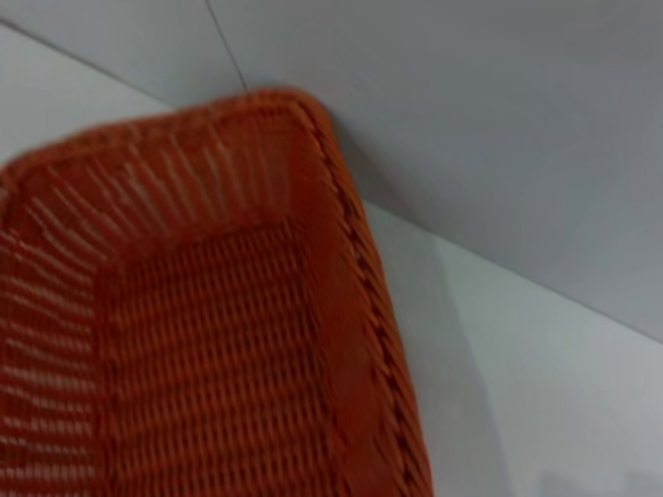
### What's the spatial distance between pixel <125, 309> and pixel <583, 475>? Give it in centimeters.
31 cm

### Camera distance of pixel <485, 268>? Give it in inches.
16 in

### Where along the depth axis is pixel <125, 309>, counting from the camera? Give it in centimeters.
44 cm

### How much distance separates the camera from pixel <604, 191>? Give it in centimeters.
27 cm

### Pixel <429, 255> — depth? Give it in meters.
0.40 m

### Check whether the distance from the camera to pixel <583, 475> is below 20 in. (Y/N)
Y

